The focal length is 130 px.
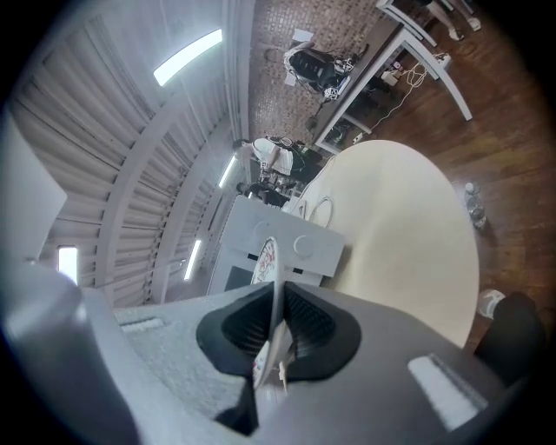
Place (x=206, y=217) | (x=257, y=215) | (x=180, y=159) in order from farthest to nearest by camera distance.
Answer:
(x=206, y=217)
(x=180, y=159)
(x=257, y=215)

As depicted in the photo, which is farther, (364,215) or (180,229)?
(180,229)

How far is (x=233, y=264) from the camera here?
24.3cm

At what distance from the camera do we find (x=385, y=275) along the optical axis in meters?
0.166

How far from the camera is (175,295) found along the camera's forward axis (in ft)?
9.261

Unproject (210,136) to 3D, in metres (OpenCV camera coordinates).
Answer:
(-1.723, -2.074, 2.656)

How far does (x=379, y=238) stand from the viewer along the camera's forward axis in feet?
0.671

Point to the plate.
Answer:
[268, 262]

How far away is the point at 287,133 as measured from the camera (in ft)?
10.402

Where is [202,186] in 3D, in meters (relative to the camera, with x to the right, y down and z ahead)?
(-2.253, -0.992, 3.388)

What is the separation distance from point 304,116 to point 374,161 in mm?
3170

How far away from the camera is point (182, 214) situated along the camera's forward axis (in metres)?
2.418

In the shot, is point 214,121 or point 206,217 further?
point 206,217

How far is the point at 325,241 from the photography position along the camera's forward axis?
0.253 metres

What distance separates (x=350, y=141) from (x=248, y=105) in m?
2.568

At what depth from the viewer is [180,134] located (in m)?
1.762

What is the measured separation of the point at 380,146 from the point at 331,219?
0.798ft

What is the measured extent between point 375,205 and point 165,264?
351.9 cm

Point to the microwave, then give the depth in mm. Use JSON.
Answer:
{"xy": [295, 248], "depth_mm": 242}
